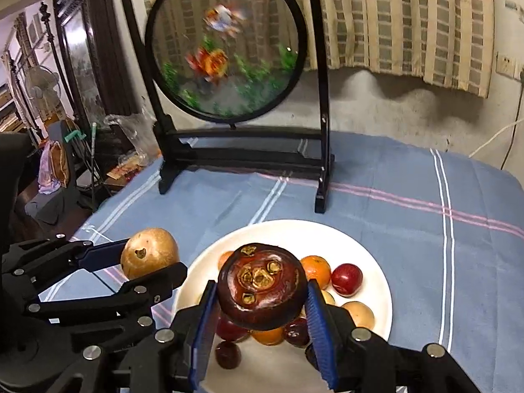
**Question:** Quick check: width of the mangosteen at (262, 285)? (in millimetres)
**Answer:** It's about 41 millimetres across.

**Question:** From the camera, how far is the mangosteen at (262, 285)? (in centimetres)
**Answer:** It's about 11.0 centimetres away.

